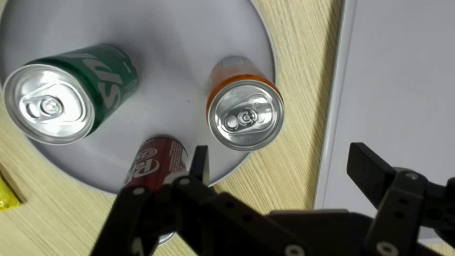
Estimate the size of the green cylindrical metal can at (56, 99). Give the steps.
Real span ≈ 10.3 cm
Edges: (8, 111), (138, 81)
Span in the image = √((138 - 8)² + (111 - 81)²) = 133 px
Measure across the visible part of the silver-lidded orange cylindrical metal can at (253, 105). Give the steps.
Real span ≈ 5.4 cm
Edges: (207, 100), (283, 109)
Span in the image = √((283 - 207)² + (109 - 100)²) = 77 px
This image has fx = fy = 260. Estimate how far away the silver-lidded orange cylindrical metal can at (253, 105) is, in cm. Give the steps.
Depth = focal length · real span / span in the image = 260 · 5.4 / 77 = 18.2 cm
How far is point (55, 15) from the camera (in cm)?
24.1
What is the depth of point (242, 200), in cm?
34.3
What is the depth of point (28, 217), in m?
0.331
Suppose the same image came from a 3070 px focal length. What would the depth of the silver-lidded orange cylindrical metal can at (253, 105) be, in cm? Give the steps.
Depth = focal length · real span / span in the image = 3070 · 5.4 / 77 = 215.3 cm
